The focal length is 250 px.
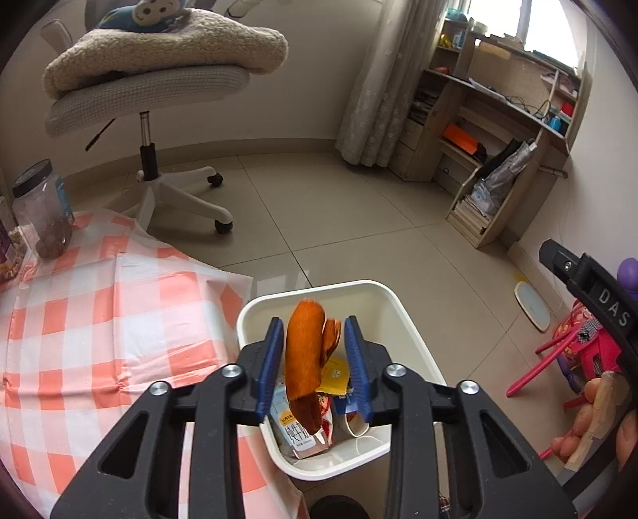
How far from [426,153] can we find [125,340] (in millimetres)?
1571

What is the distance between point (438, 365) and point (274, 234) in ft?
2.101

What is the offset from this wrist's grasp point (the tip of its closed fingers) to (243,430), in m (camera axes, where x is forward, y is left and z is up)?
(0.064, 0.070, -0.129)

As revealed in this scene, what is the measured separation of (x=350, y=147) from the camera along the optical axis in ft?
3.905

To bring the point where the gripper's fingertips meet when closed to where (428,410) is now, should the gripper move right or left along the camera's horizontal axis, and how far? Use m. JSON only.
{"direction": "right", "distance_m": 0.033}

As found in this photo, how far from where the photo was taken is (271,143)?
1227 millimetres

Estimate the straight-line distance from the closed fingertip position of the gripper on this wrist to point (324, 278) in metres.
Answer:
0.584

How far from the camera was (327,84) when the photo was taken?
108.1cm

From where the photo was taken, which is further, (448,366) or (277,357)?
(448,366)

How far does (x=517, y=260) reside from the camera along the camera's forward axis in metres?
1.014

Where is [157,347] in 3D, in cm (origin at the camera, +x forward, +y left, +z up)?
(22.7, 17.8, -9.4)

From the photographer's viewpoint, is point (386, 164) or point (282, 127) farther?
point (386, 164)

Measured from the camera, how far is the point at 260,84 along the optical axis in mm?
955

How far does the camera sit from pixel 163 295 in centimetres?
27.4

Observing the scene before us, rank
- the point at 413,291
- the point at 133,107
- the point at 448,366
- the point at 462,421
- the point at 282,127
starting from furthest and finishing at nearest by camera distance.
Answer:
1. the point at 282,127
2. the point at 413,291
3. the point at 448,366
4. the point at 133,107
5. the point at 462,421

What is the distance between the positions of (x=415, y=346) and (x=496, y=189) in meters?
0.968

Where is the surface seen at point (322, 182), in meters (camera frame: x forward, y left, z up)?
(1.121, -0.041, 0.387)

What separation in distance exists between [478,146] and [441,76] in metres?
0.440

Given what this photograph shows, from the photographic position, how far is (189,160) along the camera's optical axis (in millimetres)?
1068

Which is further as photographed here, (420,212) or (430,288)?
(420,212)

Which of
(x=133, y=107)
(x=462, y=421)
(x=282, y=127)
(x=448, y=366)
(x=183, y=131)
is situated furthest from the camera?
(x=282, y=127)

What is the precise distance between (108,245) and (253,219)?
56.2 cm

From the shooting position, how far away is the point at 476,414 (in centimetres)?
5.0

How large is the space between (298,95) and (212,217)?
87.3 cm

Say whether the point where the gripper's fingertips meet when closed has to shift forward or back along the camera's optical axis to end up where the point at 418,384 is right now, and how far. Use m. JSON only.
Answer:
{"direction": "back", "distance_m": 0.063}

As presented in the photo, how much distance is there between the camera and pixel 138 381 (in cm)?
19.4

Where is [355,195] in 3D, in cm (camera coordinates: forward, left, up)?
(109.9, -19.2, 31.9)
